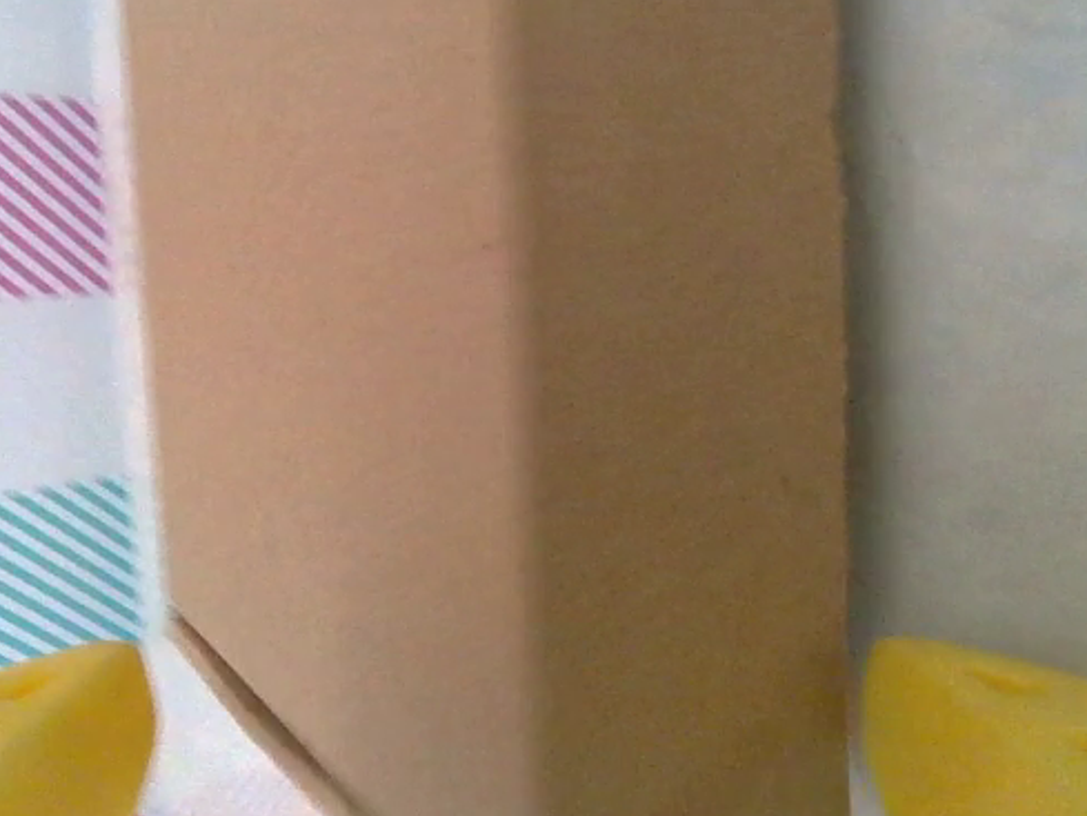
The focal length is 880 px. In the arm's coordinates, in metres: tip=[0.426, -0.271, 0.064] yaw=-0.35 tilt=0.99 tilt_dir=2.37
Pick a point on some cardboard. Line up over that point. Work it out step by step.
Cardboard: pixel (490, 198)
Going straight down, the gripper lands at: (506, 688)
Gap right in the image ~ 0.009 m
Gap up in the image ~ 0.050 m
Image right, in the arm's axes = (cos(yaw), sin(yaw)) = (cos(-0.35), sin(-0.35)) = (0.939, -0.343)
Image up, in the arm's axes = (-sin(yaw), cos(yaw)) = (0.343, 0.939)
Move = gap right * image right + gap up * image up = 0.009 * (0.939, -0.343) + 0.050 * (0.343, 0.939) = (0.026, 0.044) m
New position = tip + move = (0.426, -0.271) + (0.026, 0.044) = (0.452, -0.227) m
Distance to move = sqrt(0.026**2 + 0.044**2) = 0.051 m
Lined up to begin with (within 0.02 m)? 0.051 >= 0.02, so no
